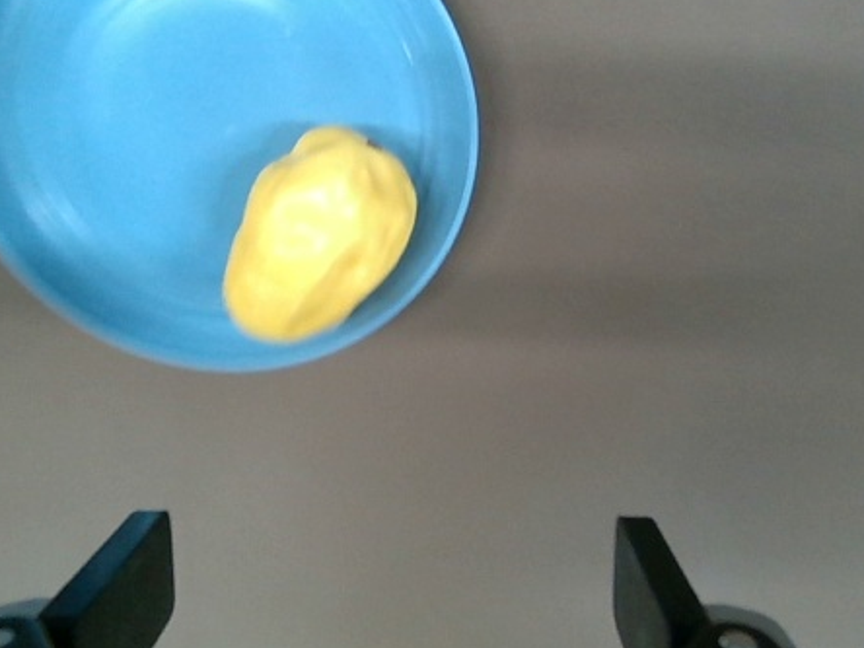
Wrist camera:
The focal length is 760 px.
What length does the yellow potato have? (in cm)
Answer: About 8.7 centimetres
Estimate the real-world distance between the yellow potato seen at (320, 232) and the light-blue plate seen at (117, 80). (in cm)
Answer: About 10.5 centimetres
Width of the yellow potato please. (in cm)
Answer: About 5.9 centimetres
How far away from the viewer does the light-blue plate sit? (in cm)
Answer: About 29.4 centimetres
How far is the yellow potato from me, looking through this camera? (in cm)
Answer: About 27.4 centimetres
